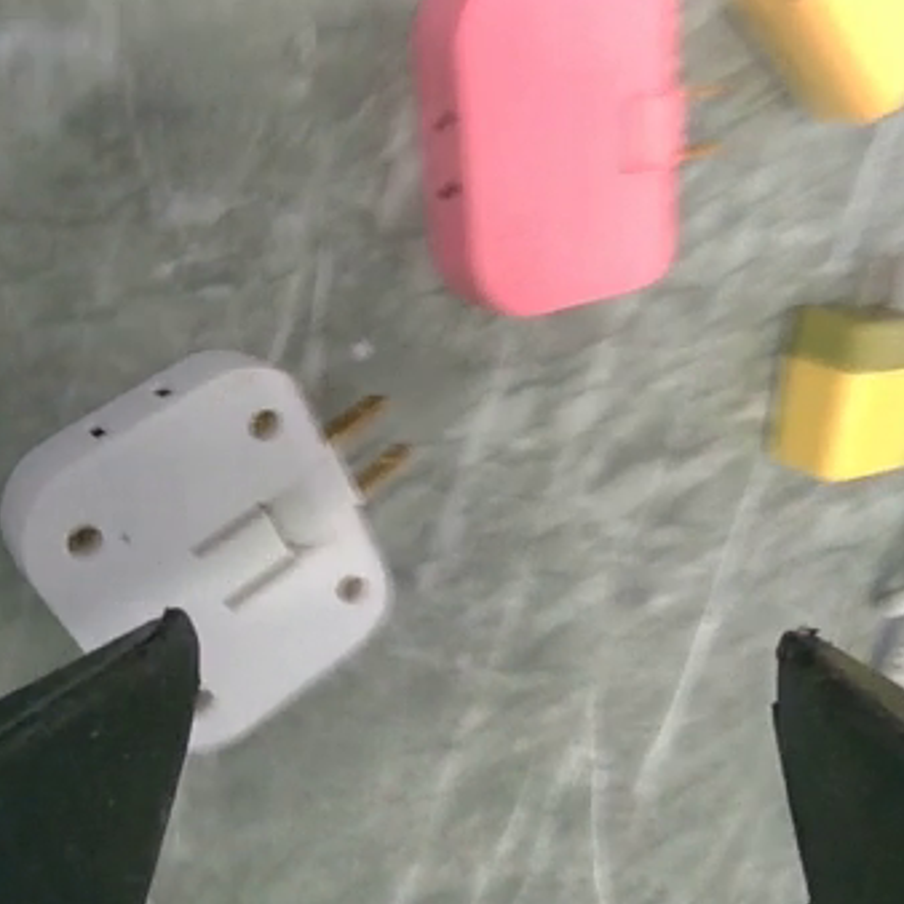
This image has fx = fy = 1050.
[request] Stitching this image onto the right end of a panorama, would the white plug adapter near (201, 530) sit nearer the stitch line than the far edge?
[reply] yes
[request] Which side of the image centre is crowded by the white plug adapter near (201, 530), left or right?
[reply] left
[request] If your eyes travel down the frame, which of the pink plug near (549, 127) or the white plug adapter near (201, 530) is the final one they meet?
[reply] the white plug adapter
